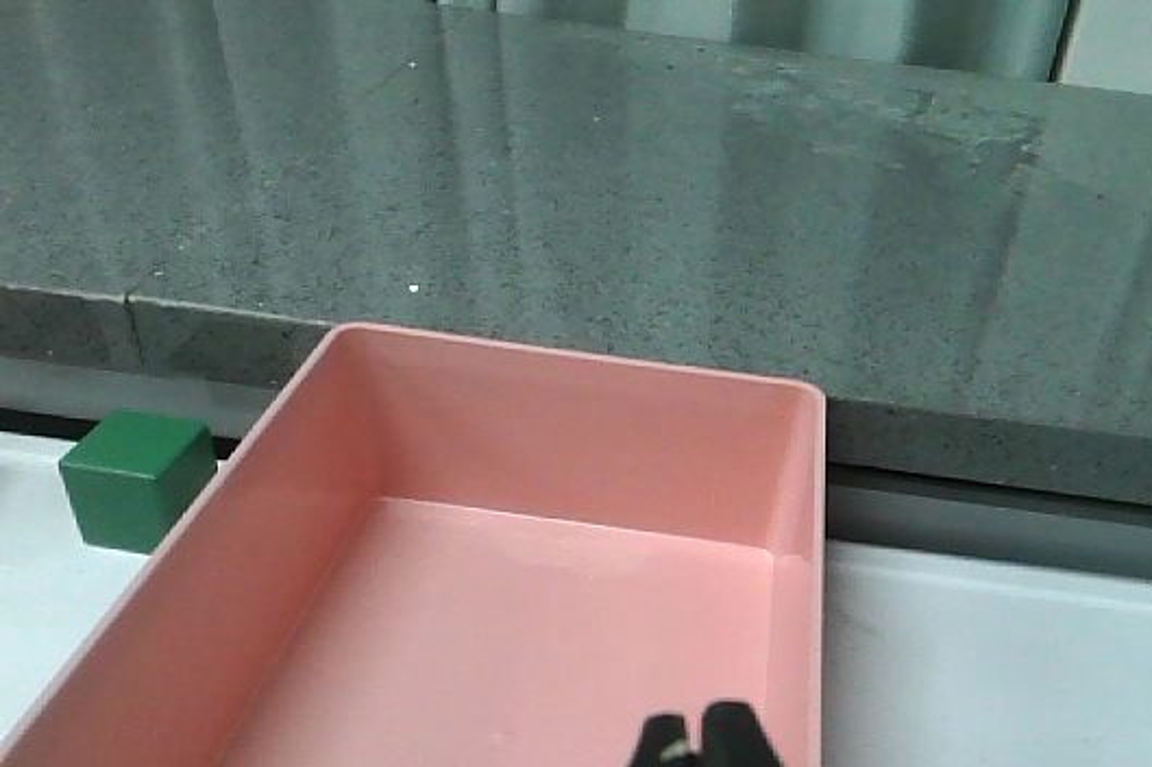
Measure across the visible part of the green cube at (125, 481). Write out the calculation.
Actual span: about 7.0 cm
Edge pixels: (83, 533), (176, 419)
Span in pixels = sqrt((176 - 83)^2 + (533 - 419)^2) = 147 px
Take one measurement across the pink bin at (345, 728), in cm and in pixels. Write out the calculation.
Actual span: about 24.0 cm
Edge pixels: (54, 682), (816, 695)
Span in pixels = sqrt((816 - 54)^2 + (695 - 682)^2) = 762 px
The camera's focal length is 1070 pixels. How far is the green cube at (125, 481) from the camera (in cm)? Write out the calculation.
Depth = focal length * actual span / span in pixels = 1070 * 7.0 / 147 = 51.0 cm
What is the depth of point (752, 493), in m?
0.547
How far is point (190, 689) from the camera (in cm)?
40.2
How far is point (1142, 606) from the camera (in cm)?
56.6
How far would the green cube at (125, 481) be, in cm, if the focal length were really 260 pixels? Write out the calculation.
Depth = focal length * actual span / span in pixels = 260 * 7.0 / 147 = 12.4 cm
